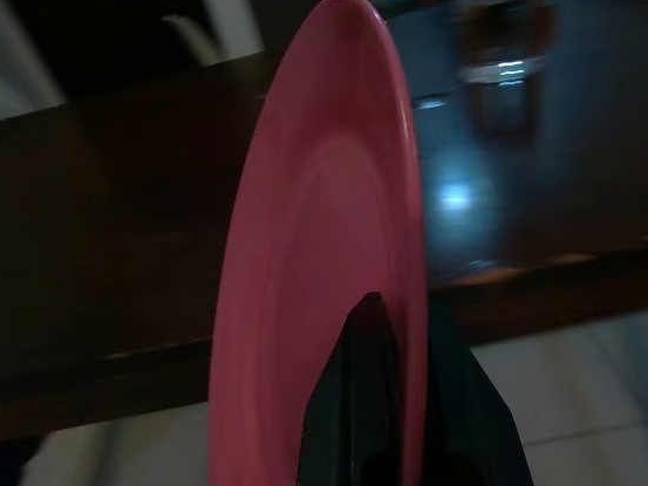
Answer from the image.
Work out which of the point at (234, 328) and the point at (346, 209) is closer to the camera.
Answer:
point at (346, 209)
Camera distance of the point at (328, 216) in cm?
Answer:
16.0
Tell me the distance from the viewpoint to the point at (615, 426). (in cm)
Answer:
83.7
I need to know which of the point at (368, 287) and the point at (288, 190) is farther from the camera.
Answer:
point at (288, 190)
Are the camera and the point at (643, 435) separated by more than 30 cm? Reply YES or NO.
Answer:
YES.
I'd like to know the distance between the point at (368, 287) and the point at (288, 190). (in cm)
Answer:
8.3
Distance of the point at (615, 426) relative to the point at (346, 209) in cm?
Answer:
92.8
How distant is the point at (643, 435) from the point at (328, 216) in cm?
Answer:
93.8
